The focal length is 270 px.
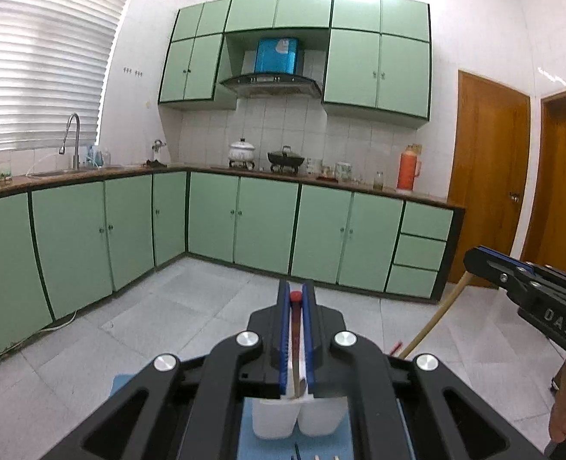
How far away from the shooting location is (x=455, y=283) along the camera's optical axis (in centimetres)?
216.6

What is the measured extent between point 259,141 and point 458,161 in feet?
6.083

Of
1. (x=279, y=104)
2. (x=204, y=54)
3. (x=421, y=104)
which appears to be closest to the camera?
(x=421, y=104)

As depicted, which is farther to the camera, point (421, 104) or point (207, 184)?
point (207, 184)

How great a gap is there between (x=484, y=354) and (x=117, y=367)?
201.1cm

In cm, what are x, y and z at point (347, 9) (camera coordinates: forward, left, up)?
(147.4, -48.1, 171.2)

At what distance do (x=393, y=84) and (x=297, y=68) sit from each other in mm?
882

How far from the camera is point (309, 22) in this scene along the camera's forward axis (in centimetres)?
158.8

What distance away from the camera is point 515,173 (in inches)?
68.98

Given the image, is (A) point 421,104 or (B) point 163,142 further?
(B) point 163,142

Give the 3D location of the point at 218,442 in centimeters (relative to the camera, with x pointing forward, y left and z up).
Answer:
(4.3, 1.5, -4.6)

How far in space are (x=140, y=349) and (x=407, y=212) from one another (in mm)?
1797

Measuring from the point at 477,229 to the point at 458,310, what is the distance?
0.852 meters

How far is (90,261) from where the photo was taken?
47.39 inches

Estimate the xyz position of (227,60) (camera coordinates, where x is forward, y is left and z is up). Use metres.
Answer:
(1.981, 0.513, 1.508)

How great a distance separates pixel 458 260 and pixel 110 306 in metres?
2.860

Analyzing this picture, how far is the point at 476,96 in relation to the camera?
1709mm

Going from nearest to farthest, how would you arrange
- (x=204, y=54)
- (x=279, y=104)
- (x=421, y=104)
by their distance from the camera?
1. (x=421, y=104)
2. (x=204, y=54)
3. (x=279, y=104)

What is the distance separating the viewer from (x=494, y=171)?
1.827 m

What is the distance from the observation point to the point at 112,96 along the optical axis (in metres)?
1.593

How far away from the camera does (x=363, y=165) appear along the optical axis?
2.189 meters

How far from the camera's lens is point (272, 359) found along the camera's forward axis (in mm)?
77

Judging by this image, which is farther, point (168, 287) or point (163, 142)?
point (163, 142)
